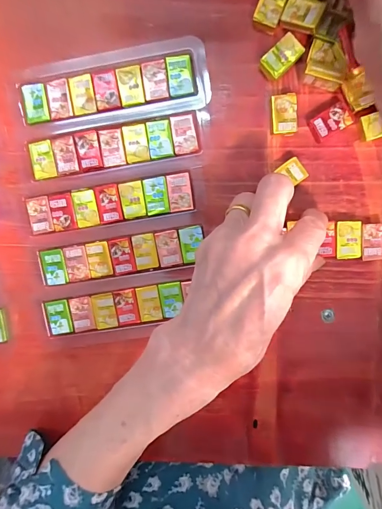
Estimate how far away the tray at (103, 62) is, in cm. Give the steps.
Edges: (18, 81), (205, 48)
Actual size ≈ 13.1 cm
Size in the image = sqrt((205 - 18)^2 + (81 - 48)^2) = 190 px
Focal length ≈ 330 px
Depth = focal length * actual size / size in the image = 330 * 13.1 / 190 = 22.8 cm
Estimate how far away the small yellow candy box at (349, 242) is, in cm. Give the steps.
Edges: (348, 221), (348, 259)
Actual size ≈ 2.7 cm
Size in the image = 259 - 221 = 38 px
Depth = focal length * actual size / size in the image = 330 * 2.7 / 38 = 23.4 cm
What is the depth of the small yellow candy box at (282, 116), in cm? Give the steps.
Edges: (283, 94), (285, 135)
Actual size ≈ 2.8 cm
Size in the image = sqrt((285 - 283)^2 + (135 - 94)^2) = 41 px
Depth = focal length * actual size / size in the image = 330 * 2.8 / 41 = 22.5 cm
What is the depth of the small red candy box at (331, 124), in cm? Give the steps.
Edges: (310, 131), (349, 110)
Actual size ≈ 3.0 cm
Size in the image = sqrt((349 - 310)^2 + (131 - 110)^2) = 44 px
Depth = focal length * actual size / size in the image = 330 * 3.0 / 44 = 22.5 cm
